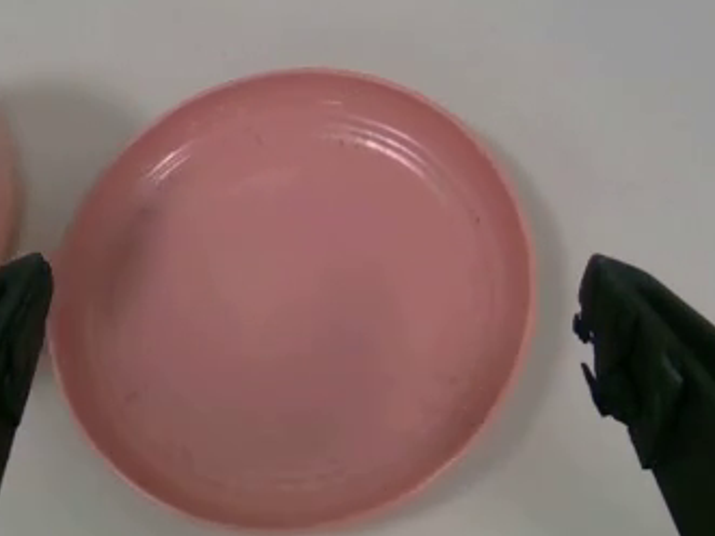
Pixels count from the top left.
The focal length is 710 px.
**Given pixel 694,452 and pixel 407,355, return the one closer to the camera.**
Pixel 694,452

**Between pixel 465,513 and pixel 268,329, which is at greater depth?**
Pixel 268,329

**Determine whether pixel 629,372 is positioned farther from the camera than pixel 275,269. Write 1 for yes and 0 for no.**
0

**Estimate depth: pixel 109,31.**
28.4 cm

